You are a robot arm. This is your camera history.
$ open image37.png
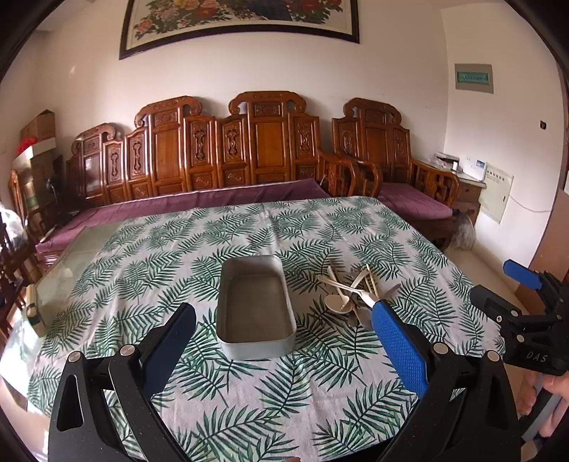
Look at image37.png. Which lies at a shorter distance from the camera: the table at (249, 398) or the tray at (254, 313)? the table
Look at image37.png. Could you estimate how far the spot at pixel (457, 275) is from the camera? 0.461 metres
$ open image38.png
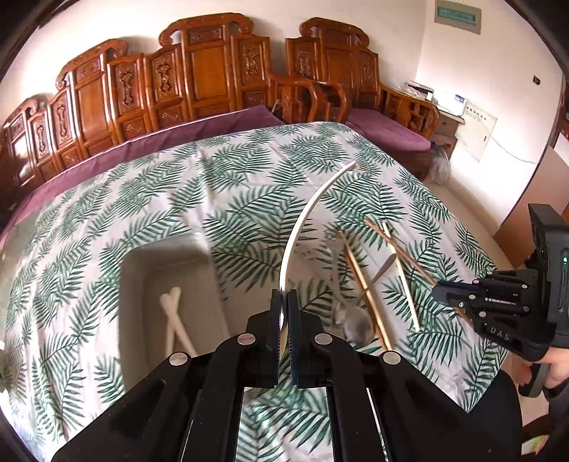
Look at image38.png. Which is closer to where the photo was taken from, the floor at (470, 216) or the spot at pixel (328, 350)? the spot at pixel (328, 350)
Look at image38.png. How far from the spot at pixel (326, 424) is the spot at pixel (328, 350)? 0.180 metres
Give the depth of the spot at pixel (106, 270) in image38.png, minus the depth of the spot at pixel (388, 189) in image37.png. -1.053 metres
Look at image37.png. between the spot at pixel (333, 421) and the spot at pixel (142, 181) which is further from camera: the spot at pixel (142, 181)
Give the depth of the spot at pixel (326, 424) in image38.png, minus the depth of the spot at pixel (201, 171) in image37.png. -1.167 metres
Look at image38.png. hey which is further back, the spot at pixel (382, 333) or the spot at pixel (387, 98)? the spot at pixel (387, 98)
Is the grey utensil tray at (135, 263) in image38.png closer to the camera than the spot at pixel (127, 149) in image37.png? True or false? true
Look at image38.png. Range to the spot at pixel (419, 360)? 0.207 metres
